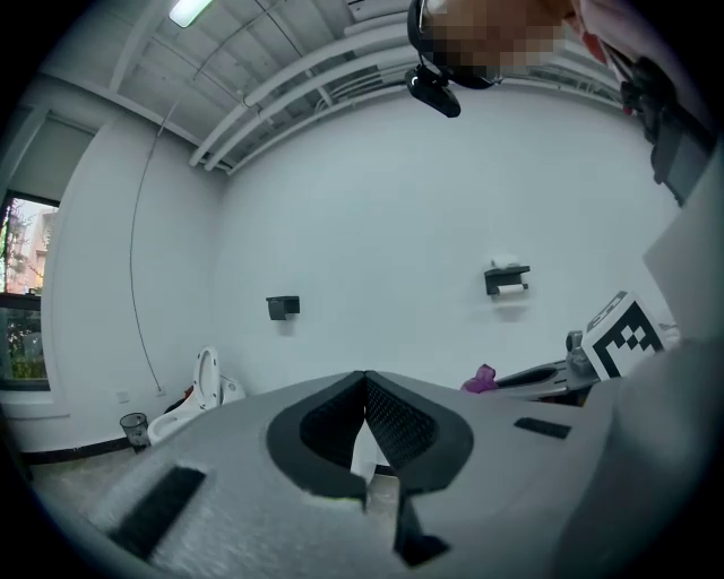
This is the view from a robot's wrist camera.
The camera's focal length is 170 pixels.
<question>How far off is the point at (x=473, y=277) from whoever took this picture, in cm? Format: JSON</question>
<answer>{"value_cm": 66.8}</answer>
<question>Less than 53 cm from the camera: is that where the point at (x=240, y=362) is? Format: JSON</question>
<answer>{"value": false}</answer>
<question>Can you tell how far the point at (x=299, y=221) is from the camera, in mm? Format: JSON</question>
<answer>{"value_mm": 1019}</answer>
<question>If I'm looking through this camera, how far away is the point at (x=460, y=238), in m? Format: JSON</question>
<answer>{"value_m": 0.697}</answer>
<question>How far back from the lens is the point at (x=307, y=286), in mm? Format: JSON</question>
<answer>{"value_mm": 951}</answer>
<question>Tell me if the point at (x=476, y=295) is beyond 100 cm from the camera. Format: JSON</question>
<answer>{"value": false}</answer>
